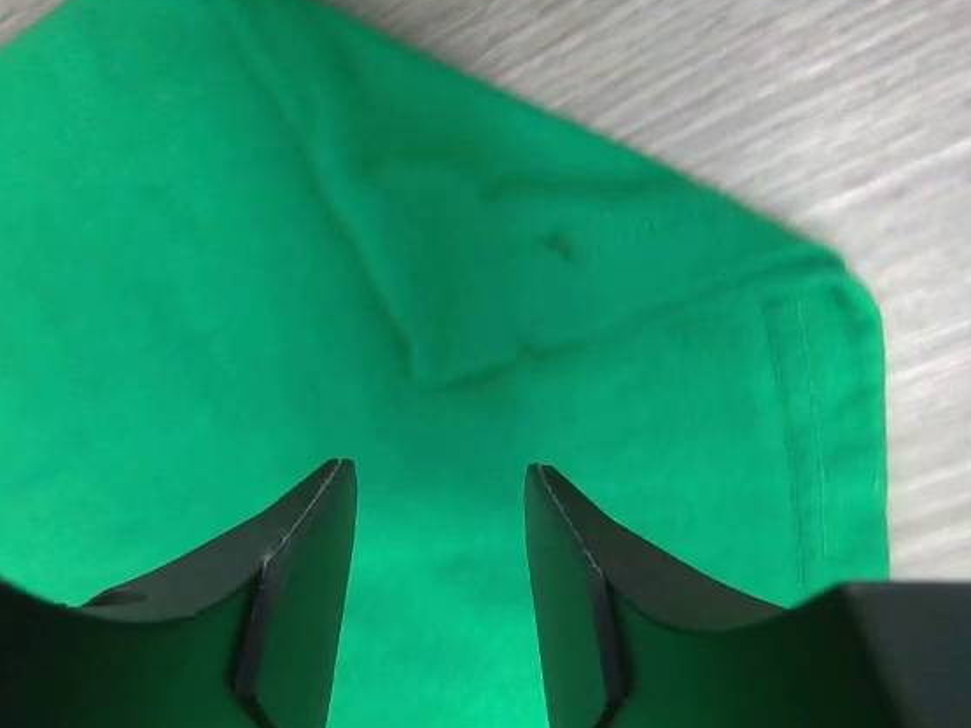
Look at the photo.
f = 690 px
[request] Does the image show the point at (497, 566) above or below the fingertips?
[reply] below
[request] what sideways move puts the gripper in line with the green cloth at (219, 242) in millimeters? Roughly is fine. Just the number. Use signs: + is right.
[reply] -50
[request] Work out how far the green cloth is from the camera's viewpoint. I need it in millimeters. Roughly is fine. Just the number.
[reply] 157
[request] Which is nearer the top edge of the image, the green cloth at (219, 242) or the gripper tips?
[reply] the green cloth at (219, 242)
